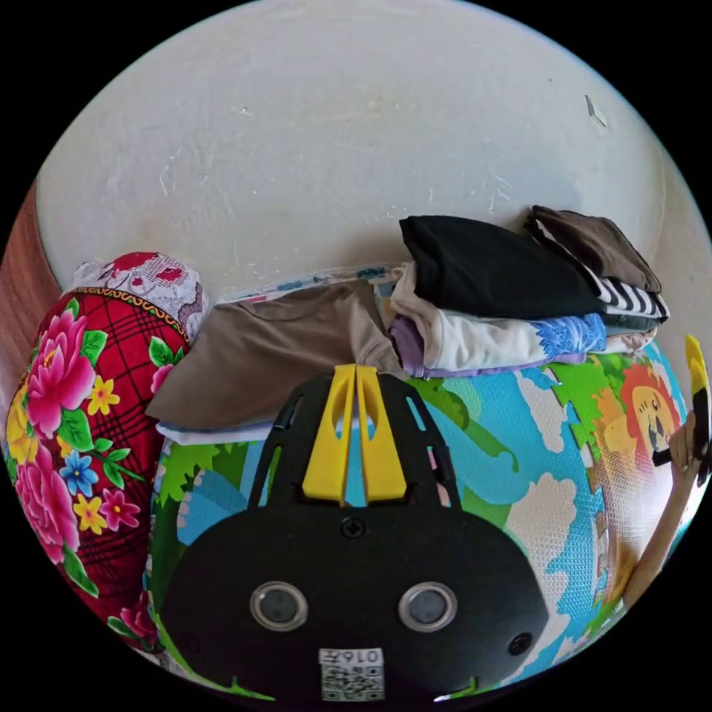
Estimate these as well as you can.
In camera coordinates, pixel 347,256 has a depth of forty-six centimetres.
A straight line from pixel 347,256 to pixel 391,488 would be fifty centimetres long.
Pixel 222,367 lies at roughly thirty-two centimetres from the camera.
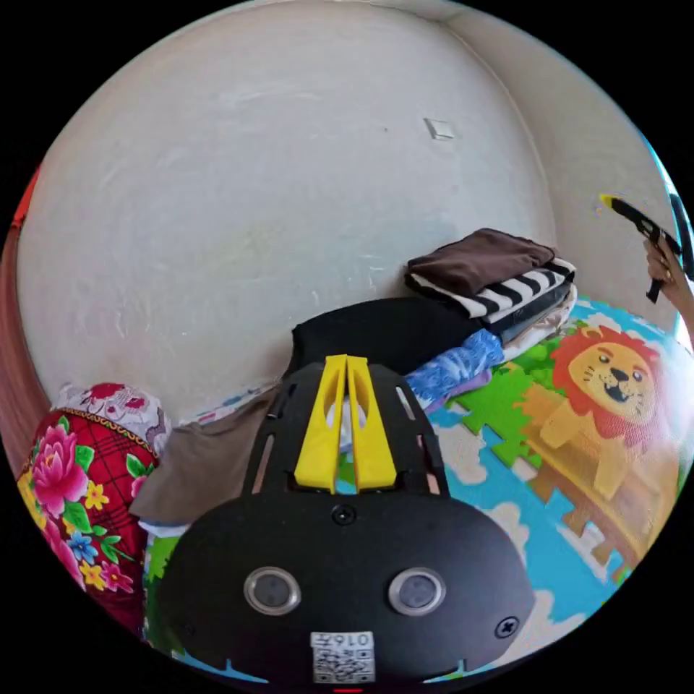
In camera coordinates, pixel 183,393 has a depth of forty-nine centimetres.
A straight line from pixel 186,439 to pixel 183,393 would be sixteen centimetres long.
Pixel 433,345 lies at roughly thirty centimetres from the camera.
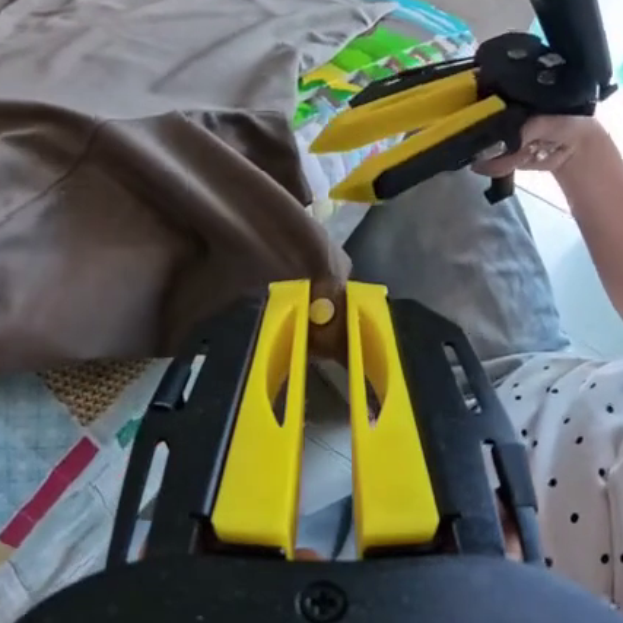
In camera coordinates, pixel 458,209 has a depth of forty-two centimetres.
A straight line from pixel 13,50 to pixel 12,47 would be one centimetre long.
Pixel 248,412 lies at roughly eight centimetres from the camera.
